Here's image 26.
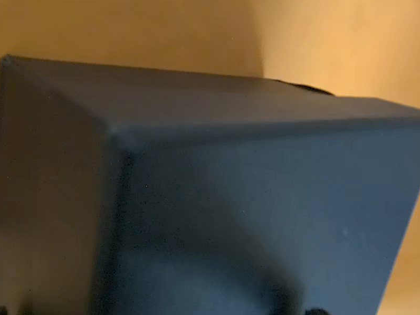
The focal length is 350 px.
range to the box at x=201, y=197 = 7 cm.
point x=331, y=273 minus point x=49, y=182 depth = 4 cm.
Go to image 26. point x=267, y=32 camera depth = 17 cm.
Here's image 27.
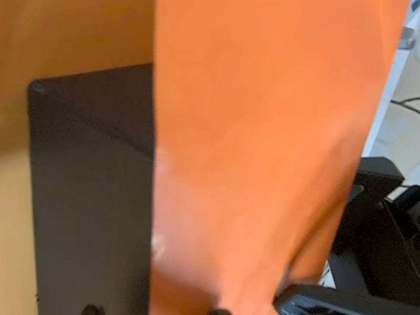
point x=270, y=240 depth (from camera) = 12 cm.
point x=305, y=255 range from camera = 16 cm.
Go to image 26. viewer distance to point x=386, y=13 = 23 cm.
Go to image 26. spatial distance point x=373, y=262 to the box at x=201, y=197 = 8 cm.
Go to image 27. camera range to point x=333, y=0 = 8 cm.
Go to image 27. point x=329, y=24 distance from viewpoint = 9 cm.
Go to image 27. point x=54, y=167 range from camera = 11 cm.
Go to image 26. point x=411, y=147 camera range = 12 cm.
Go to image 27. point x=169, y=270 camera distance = 8 cm.
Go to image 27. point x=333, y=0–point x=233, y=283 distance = 7 cm.
